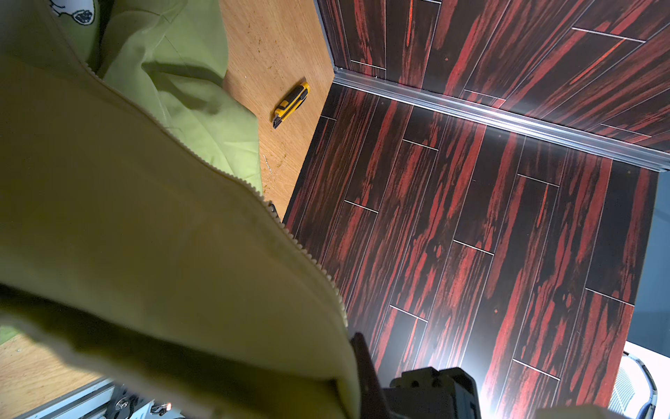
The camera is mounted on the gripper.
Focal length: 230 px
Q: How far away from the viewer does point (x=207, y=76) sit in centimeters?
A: I'd estimate 30.2 cm.
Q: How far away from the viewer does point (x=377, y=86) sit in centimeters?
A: I'd estimate 73.9 cm.
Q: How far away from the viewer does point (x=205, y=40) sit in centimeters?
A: I'd estimate 28.5 cm.
